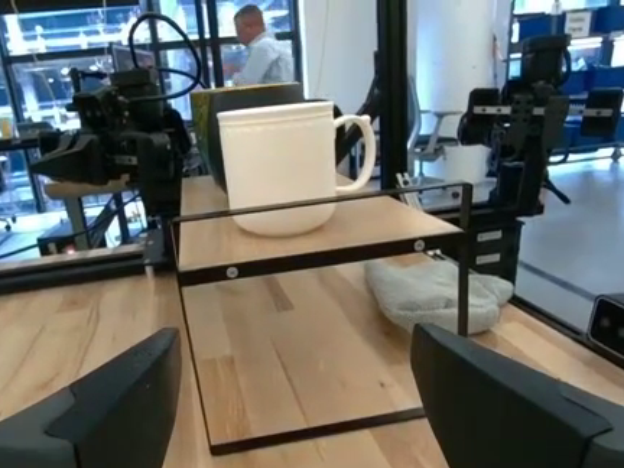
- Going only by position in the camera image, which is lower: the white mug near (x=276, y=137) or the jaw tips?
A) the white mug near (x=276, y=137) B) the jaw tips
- B
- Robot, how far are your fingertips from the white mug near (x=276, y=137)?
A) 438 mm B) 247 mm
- B
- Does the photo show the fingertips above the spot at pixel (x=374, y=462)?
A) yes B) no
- A
